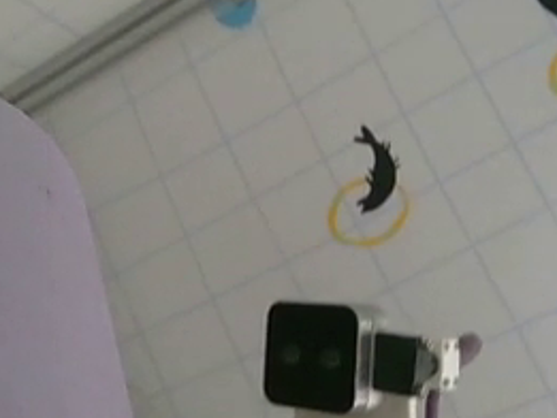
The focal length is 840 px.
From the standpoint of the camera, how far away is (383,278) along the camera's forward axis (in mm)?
832

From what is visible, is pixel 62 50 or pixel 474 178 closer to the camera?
pixel 474 178

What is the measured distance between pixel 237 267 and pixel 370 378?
55.5cm

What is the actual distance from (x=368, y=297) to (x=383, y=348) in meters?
0.519

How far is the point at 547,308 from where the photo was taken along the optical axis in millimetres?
795

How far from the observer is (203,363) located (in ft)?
2.822

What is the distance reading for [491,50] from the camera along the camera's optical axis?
32.80 inches

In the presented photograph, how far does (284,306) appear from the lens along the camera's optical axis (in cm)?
32.9

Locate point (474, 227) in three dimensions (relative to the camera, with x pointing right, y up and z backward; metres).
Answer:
(0.180, -0.018, -0.819)

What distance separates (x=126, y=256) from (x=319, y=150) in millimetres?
233

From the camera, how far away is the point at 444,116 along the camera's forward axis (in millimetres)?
837

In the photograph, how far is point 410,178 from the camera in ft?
2.748

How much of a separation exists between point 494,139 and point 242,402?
13.80 inches

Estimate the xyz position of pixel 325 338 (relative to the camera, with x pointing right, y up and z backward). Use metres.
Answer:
(0.017, -0.049, -0.318)

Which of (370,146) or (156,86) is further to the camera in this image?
(156,86)

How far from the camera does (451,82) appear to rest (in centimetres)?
83.9

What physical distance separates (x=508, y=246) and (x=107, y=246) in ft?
1.333

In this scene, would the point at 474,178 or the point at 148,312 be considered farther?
the point at 148,312

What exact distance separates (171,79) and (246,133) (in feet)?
0.345

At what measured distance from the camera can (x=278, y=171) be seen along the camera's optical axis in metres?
0.869

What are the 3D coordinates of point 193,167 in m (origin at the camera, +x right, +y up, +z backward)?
(-0.092, 0.044, -0.891)
